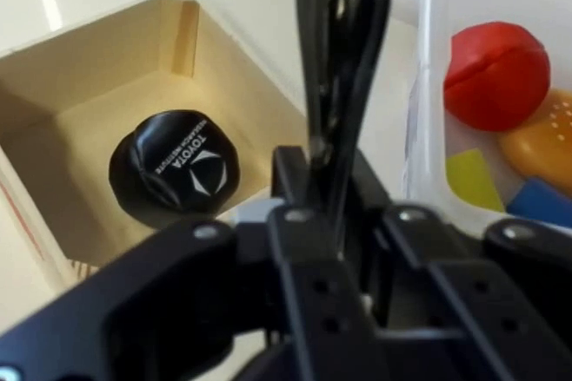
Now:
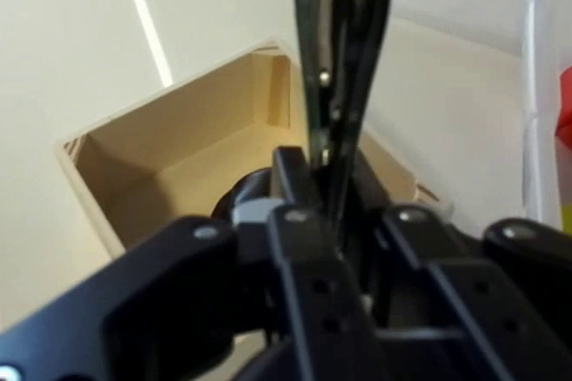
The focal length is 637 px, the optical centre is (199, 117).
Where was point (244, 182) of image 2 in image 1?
[146, 125]
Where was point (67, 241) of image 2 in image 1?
out of view
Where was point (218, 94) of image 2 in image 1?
[125, 36]
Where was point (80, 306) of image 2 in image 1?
on the gripper
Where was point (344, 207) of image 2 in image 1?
on the gripper
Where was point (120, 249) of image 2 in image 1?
[18, 182]
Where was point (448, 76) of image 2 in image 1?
hidden
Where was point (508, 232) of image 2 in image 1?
on the gripper
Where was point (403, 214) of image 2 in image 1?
on the gripper
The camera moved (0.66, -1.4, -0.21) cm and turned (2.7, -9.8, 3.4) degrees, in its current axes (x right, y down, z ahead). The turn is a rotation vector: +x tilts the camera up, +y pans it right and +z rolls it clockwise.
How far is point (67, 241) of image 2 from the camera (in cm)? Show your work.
Same point in image 1: out of view, so can't triangulate
Depth: about 34.4 cm
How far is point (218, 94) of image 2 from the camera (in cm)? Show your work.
Same point in image 1: (125, 36)
Lens distortion: small
Corrected for the turn = (125, 36) rotated by (-2.7, 9.8, -3.4) degrees = (231, 68)
Parallax in y = 68 - 94 = -26 px
Pixels from centre = 68 - 117 = -49 px
Depth = (focal length * move down - pixels from centre * move ahead) / parallax = (637 * (-1.4) - (-49) * (-0.21)) / (-26) = (-891.8 - 10.29) / (-26) = -902.09 / (-26) = 34.7 cm
